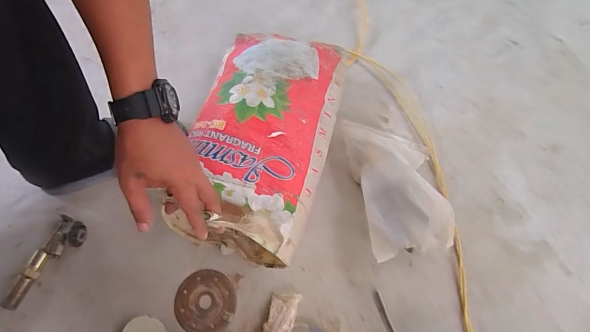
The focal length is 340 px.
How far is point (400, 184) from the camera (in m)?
0.50
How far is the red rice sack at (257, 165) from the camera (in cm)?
54.4
